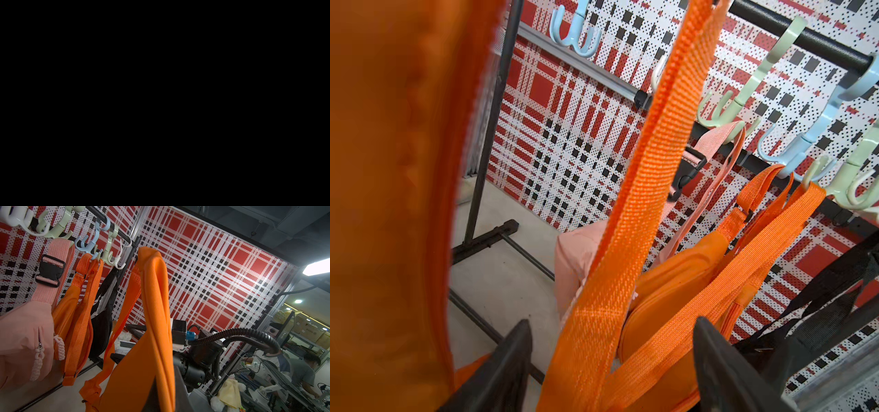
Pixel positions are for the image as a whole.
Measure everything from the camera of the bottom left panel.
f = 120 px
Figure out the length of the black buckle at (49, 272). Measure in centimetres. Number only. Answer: 6.7
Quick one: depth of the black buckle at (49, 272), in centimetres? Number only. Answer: 28.1
